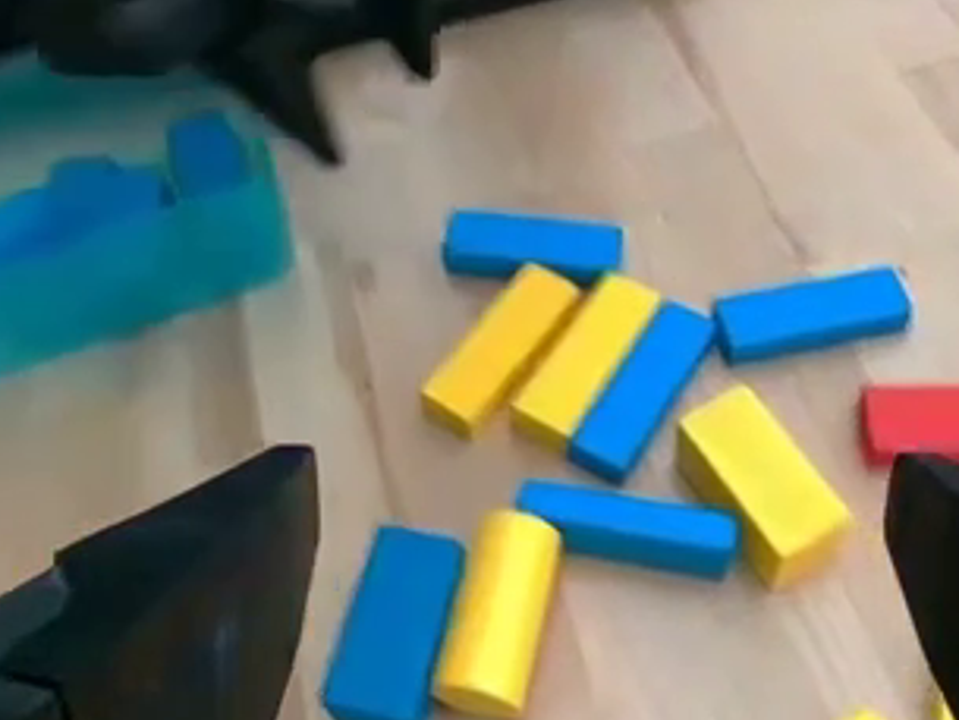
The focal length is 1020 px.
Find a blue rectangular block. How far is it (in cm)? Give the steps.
Position in the image: (806, 315)
Edges: (717, 333), (908, 294)
Apparent span = sqrt((908 - 717)^2 + (333 - 294)^2) = 195 px
Real span ≈ 7.9 cm
Distance = focal length * real span / apparent span = 1020 * 7.9 / 195 = 41.3 cm
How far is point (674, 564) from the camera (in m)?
0.352
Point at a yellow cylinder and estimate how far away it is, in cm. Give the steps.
Position in the image: (510, 564)
Edges: (474, 711), (524, 513)
Apparent span = sqrt((524 - 474)^2 + (711 - 513)^2) = 204 px
Real span ≈ 6.5 cm
Distance = focal length * real span / apparent span = 1020 * 6.5 / 204 = 32.5 cm
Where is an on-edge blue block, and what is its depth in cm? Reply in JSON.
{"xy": [624, 416], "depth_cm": 38.3}
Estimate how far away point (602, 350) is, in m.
0.401
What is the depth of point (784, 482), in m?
0.347
